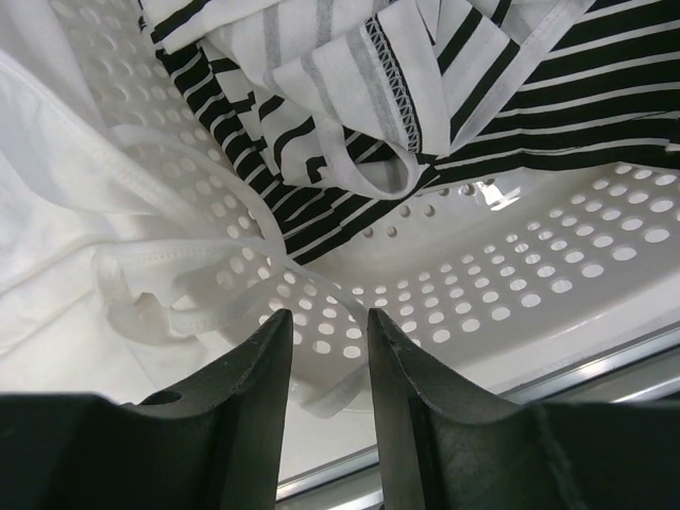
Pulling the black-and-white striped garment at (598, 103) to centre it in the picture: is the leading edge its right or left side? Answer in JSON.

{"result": "left"}

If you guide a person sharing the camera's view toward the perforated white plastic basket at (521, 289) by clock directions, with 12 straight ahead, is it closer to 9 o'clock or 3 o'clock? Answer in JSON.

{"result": "3 o'clock"}

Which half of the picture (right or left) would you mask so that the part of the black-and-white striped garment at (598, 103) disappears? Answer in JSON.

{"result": "right"}

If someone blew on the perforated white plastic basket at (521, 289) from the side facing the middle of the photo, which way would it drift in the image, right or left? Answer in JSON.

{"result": "right"}

